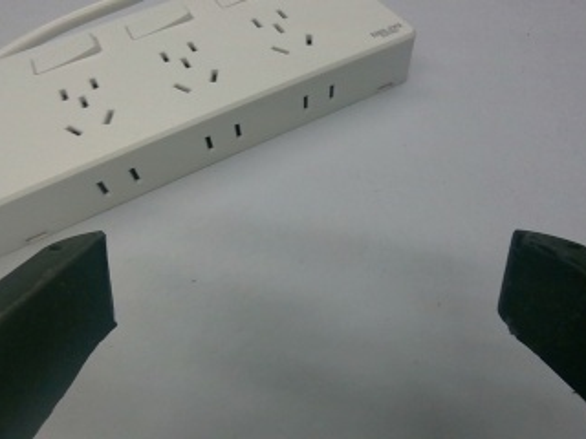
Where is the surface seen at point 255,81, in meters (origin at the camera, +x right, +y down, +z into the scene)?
(-0.015, -0.054, 0.154)

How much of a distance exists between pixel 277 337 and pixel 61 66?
14.4 centimetres

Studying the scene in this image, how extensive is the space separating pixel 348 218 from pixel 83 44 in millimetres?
138

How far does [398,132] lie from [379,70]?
0.093 ft

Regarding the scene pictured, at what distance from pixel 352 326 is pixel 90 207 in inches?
4.15

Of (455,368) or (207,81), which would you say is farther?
(207,81)

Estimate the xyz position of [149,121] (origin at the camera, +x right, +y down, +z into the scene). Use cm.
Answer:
(-5.3, -3.6, 14.4)

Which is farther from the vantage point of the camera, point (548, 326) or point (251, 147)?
point (251, 147)

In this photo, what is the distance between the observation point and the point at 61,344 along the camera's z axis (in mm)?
68

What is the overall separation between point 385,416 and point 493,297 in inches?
2.06

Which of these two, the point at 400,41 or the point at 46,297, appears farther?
the point at 400,41

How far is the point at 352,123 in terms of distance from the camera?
6.89 inches

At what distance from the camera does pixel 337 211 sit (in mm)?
150

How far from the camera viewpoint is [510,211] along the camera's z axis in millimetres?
149

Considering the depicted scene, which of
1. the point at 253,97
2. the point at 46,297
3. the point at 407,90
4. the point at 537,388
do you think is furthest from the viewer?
the point at 407,90

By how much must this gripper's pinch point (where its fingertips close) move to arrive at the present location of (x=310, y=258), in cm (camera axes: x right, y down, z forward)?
(0.5, 0.5, 2.7)

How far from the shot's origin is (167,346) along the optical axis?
0.124m

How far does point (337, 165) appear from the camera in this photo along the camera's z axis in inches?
6.40

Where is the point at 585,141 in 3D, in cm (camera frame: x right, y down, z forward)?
(11.6, -3.1, 16.6)

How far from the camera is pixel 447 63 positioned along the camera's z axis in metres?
0.195

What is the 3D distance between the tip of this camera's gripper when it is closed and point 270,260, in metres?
0.029

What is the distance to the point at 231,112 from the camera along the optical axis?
148 mm

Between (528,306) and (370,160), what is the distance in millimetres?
90

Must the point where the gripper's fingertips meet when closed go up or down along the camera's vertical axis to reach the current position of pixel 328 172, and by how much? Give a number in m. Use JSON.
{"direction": "up", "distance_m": 0.027}

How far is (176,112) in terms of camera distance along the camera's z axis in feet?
0.479

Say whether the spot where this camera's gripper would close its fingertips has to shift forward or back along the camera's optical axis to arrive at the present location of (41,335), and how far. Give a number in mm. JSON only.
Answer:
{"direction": "back", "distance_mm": 49}

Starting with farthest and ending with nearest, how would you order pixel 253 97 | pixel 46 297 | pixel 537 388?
1. pixel 253 97
2. pixel 537 388
3. pixel 46 297
